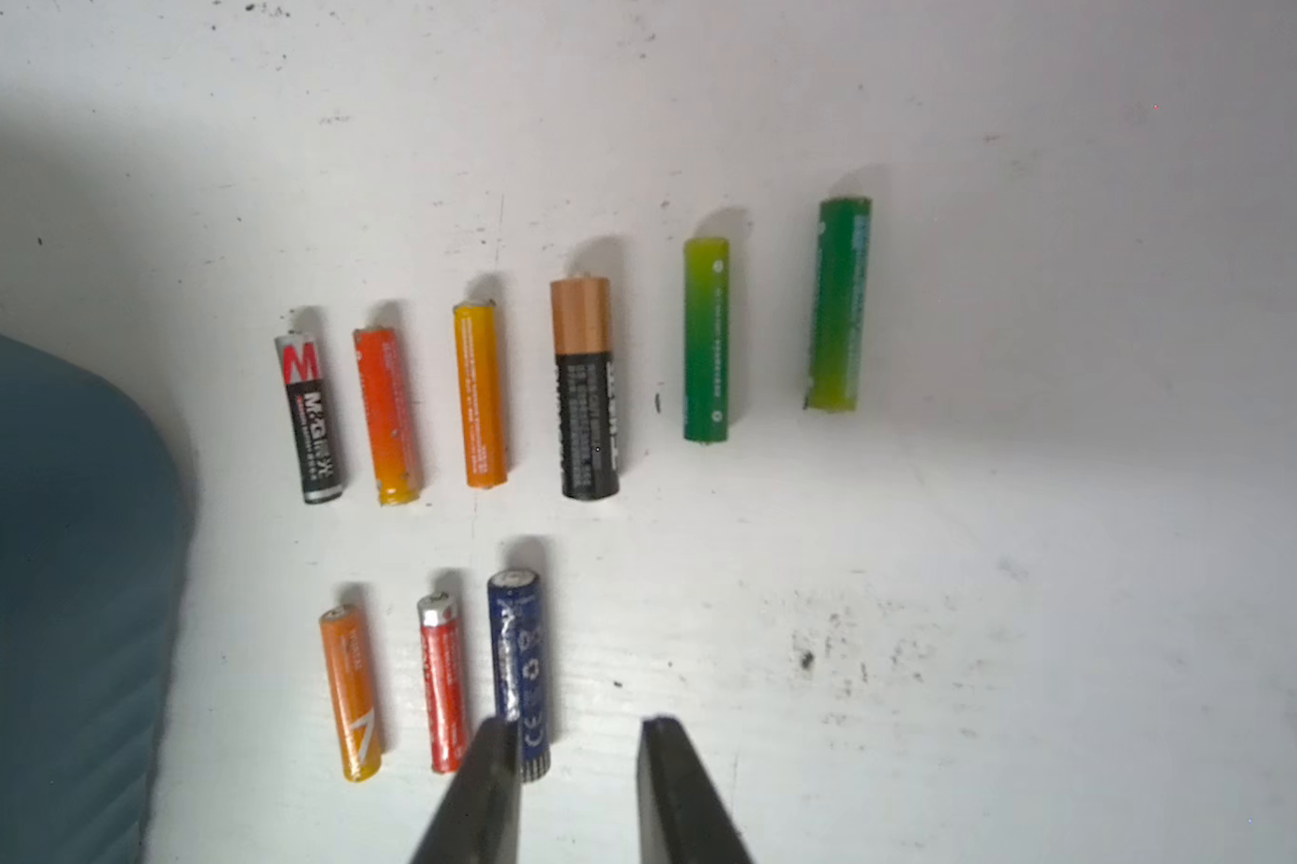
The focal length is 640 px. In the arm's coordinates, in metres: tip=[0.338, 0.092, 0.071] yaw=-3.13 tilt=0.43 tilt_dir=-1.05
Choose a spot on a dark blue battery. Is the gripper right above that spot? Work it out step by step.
Dark blue battery: at (514, 589)
Spot straight below the gripper: (619, 585)
Error right in the picture ≈ -0.025 m
Error up in the picture ≈ 0.000 m
Picture right, in the arm's axes = (cos(yaw), sin(yaw)) = (cos(-3.13), sin(-3.13)) = (-1.000, -0.012)
Picture up, in the arm's axes = (-sin(yaw), cos(yaw)) = (0.012, -1.000)
Move = error right × picture right + error up × picture up = -0.025 × (-1.000, -0.012) + 0.000 × (0.012, -1.000) = (0.025, 0.000) m
Goal = tip + move = (0.338, 0.092) + (0.025, 0.000) = (0.363, 0.092) m
Distance to move = √(0.025² + 0.000²) = 0.025 m
Lined up (within 0.02 m)? 0.025 ≥ 0.02, so no
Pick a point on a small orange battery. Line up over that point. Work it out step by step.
Small orange battery: at (344, 628)
Spot straight below the gripper: (619, 585)
Error right in the picture ≈ -0.073 m
Error up in the picture ≈ -0.015 m
Picture right, in the arm's axes = (cos(yaw), sin(yaw)) = (cos(-3.13), sin(-3.13)) = (-1.000, -0.012)
Picture up, in the arm's axes = (-sin(yaw), cos(yaw)) = (0.012, -1.000)
Move = error right × picture right + error up × picture up = -0.073 × (-1.000, -0.012) + (-0.015) × (0.012, -1.000) = (0.073, 0.016) m
Goal = tip + move = (0.338, 0.092) + (0.073, 0.016) = (0.411, 0.108) m
Distance to move = √(0.073² + 0.016²) = 0.075 m
Already lined up (within 0.02 m)? 0.075 ≥ 0.02, so no
